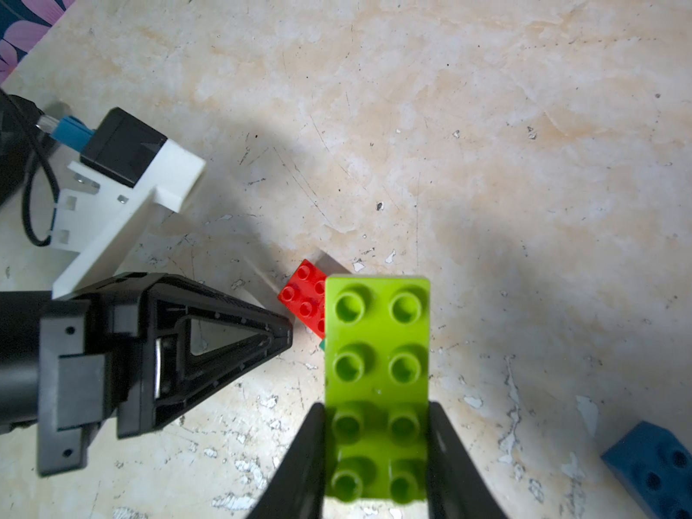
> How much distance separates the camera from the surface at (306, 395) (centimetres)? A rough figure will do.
20
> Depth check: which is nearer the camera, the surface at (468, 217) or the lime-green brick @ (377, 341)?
lime-green brick @ (377, 341)
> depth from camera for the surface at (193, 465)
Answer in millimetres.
208
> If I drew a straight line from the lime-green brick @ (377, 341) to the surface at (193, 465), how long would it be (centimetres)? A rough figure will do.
20
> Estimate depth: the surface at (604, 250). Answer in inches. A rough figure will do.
7
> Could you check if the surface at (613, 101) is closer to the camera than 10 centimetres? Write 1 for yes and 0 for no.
0
